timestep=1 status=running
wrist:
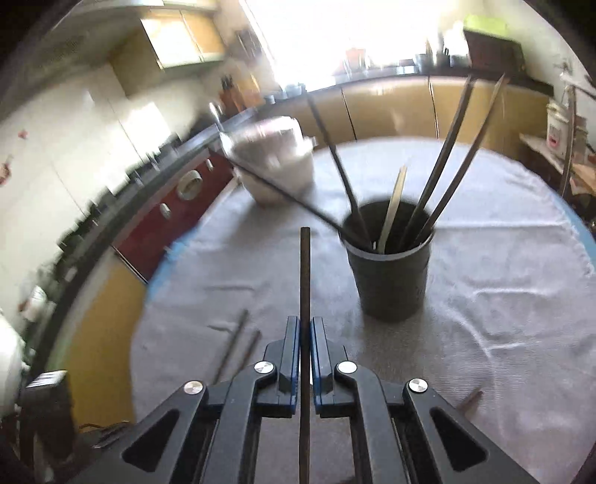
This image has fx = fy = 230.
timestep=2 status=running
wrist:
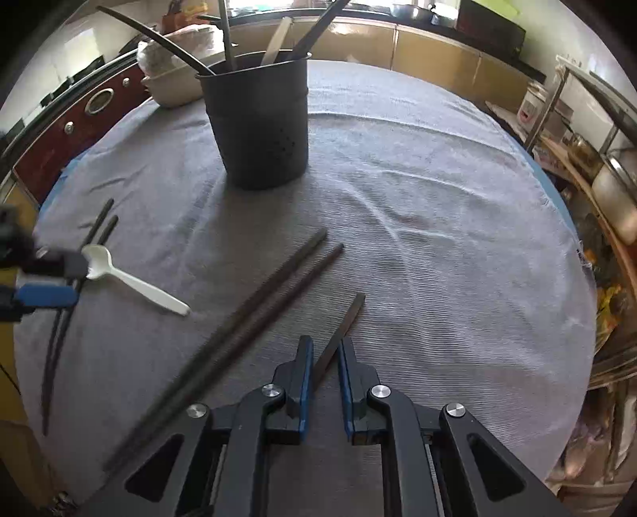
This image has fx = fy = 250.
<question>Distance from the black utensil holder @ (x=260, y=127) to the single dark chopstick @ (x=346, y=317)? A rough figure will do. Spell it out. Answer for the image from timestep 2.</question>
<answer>Thirteen centimetres</answer>
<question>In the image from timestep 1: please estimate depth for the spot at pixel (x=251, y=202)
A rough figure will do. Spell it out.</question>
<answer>Fifty-three centimetres</answer>
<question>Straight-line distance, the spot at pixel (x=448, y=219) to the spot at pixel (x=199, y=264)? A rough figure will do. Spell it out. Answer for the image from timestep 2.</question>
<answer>Nineteen centimetres</answer>
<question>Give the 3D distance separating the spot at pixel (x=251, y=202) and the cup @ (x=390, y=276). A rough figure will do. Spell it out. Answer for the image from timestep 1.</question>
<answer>Forty-four centimetres</answer>
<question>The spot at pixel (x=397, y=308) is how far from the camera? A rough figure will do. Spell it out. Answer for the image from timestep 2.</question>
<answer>Fourteen centimetres</answer>
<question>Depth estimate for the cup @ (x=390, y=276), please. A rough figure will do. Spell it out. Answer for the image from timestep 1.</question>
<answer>Seventeen centimetres</answer>
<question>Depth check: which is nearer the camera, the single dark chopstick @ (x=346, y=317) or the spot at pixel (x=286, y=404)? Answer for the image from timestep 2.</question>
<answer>The spot at pixel (x=286, y=404)</answer>
